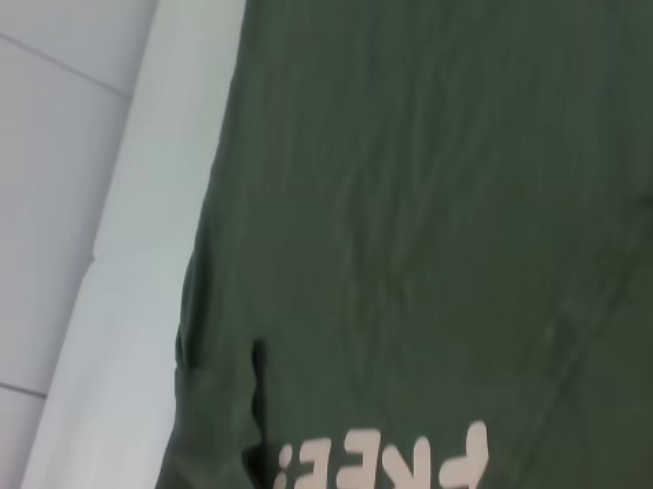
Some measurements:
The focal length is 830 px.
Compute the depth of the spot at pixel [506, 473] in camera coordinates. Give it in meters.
0.352m

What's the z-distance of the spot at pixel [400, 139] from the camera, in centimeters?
51.0cm

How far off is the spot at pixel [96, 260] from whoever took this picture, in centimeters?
94.2cm

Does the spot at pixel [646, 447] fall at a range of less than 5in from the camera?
no

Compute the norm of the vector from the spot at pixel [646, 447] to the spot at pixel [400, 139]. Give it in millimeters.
259mm

